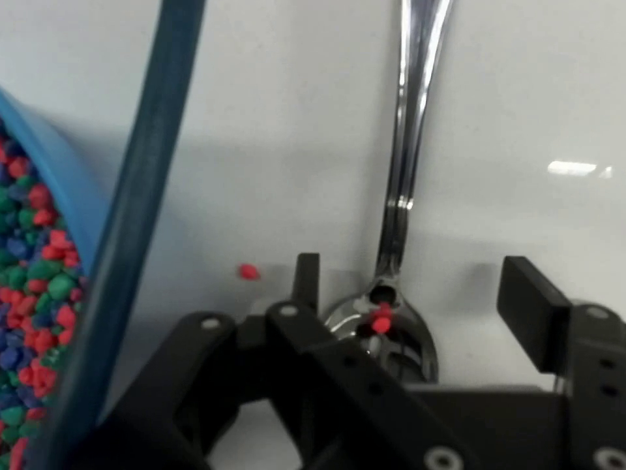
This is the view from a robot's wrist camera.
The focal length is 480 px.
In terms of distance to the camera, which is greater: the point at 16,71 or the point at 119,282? The point at 16,71.
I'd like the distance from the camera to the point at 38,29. 16.9 centimeters.
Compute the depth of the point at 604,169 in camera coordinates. 16.2 centimeters.
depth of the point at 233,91 16.8 centimeters.
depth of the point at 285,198 17.5 centimeters.
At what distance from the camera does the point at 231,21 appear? 16.2 centimeters.
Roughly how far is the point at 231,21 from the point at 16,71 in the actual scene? 8.0 centimeters.
